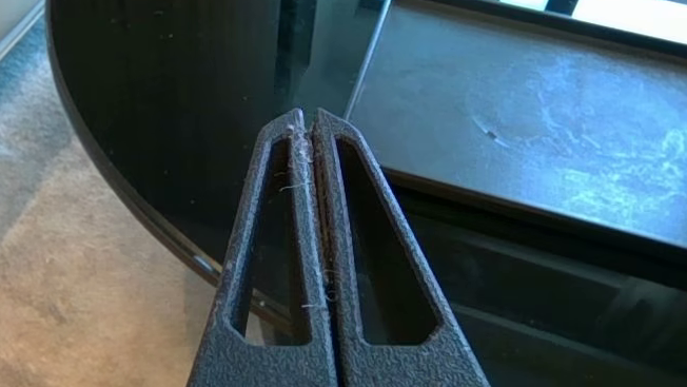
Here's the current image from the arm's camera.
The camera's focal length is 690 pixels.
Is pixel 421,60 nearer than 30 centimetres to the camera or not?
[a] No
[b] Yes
[a]
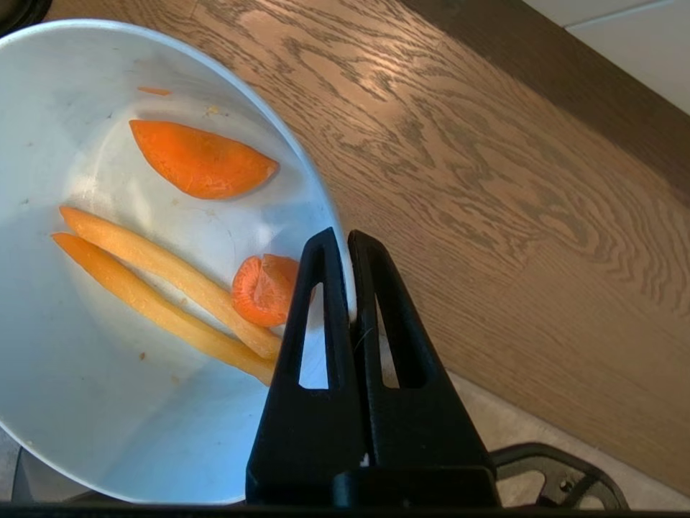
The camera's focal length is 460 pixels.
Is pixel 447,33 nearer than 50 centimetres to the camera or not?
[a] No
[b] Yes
[a]
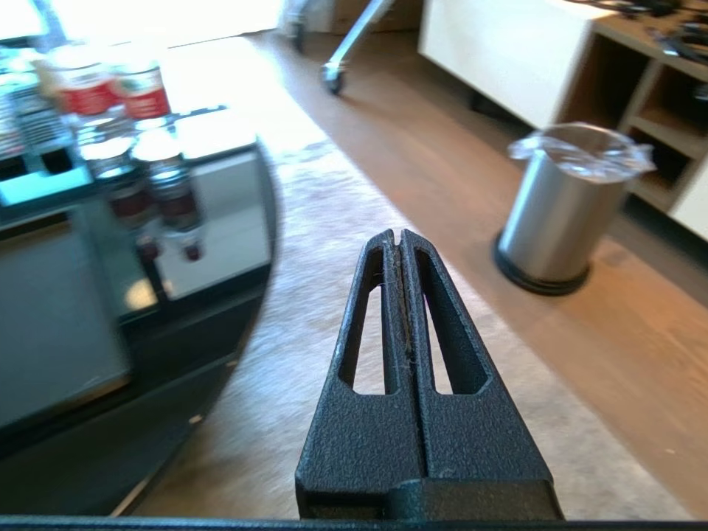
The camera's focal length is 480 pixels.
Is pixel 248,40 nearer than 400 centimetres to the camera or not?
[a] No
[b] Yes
[b]
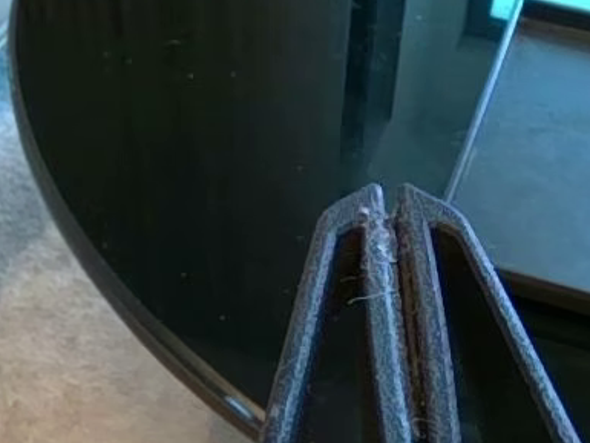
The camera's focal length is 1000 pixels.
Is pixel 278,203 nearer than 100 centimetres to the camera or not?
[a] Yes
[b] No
[a]
